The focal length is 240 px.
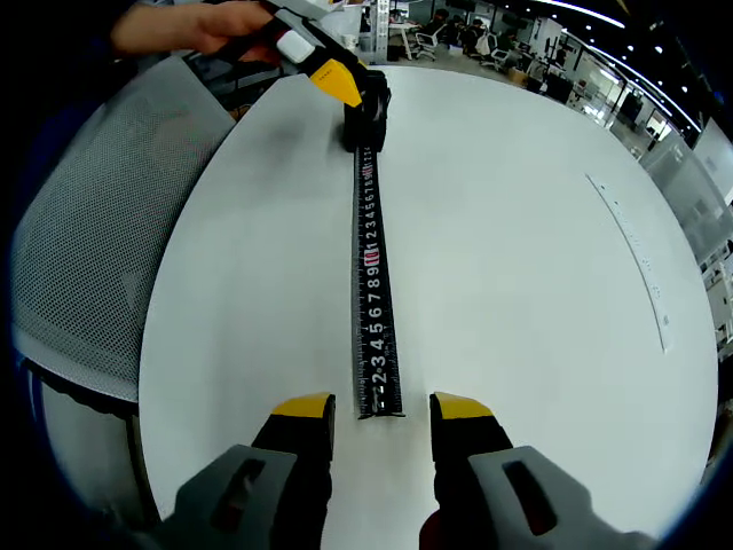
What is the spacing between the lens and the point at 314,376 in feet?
0.46

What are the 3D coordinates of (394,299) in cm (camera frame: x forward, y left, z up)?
(16.4, -1.3, -1.3)

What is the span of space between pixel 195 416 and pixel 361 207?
8.27 inches

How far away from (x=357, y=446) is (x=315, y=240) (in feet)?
0.49

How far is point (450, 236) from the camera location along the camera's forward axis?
18.7cm

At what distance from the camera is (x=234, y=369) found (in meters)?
0.14

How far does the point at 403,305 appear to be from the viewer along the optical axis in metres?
0.16

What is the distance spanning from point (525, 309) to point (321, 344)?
5.92 inches

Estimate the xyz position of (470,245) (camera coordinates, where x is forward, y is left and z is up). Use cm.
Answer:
(18.4, -7.6, 2.8)

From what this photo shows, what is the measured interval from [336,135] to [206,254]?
7.89 inches

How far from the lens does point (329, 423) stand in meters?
0.08

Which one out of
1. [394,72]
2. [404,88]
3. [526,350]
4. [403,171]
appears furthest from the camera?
[394,72]

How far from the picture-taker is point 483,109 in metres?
0.32

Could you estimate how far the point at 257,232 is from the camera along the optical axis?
0.19m

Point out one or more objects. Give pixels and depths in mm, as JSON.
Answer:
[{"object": "case", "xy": [367, 120], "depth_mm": 202}]

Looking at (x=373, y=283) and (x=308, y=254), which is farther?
(x=308, y=254)

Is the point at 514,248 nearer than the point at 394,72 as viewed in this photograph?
Yes

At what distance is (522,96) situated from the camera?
0.40 m
